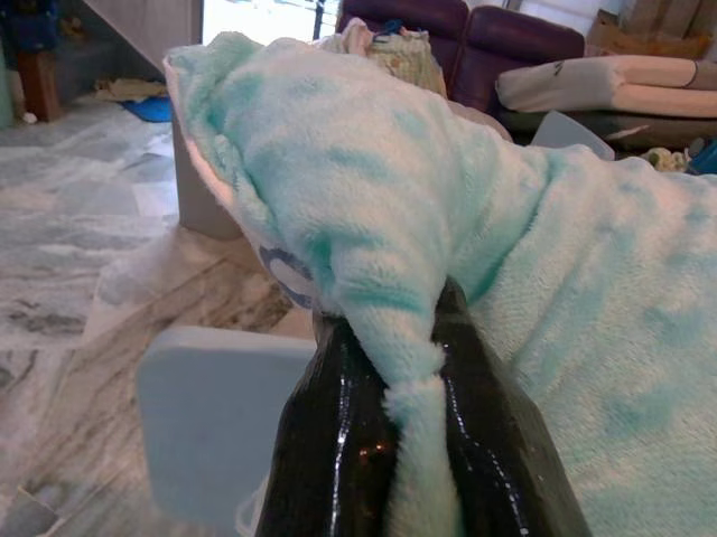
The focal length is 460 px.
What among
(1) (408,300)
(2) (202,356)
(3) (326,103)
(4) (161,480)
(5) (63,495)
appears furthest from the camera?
(5) (63,495)

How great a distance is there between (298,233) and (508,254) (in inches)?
2.17

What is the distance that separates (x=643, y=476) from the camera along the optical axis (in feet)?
0.260

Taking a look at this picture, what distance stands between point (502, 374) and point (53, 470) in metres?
1.028

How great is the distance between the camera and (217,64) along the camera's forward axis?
0.110m

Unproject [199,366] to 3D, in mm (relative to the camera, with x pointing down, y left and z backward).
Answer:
(65, 111, -311)

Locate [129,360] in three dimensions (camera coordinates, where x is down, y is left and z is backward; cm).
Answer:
(20.5, 53.3, -103.6)

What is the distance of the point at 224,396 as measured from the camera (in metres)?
0.322

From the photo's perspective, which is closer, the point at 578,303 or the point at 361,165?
the point at 361,165

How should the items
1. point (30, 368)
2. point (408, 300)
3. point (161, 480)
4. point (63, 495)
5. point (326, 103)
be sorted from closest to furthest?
point (408, 300) < point (326, 103) < point (161, 480) < point (63, 495) < point (30, 368)

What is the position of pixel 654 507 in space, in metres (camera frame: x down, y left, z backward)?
(0.040, -0.050, -0.077)

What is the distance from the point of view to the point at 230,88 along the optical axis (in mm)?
105

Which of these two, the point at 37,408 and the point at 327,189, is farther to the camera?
the point at 37,408

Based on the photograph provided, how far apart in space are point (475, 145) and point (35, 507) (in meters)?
0.999

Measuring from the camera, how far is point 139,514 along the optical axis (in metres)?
0.809

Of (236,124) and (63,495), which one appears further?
(63,495)

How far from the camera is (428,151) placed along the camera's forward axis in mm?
87

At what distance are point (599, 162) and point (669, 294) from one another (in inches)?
1.81

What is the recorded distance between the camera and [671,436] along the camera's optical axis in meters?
0.082

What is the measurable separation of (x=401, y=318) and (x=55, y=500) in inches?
39.21

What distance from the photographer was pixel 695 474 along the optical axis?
79 millimetres

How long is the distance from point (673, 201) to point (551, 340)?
0.058 metres

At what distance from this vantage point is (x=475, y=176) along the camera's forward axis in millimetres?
105
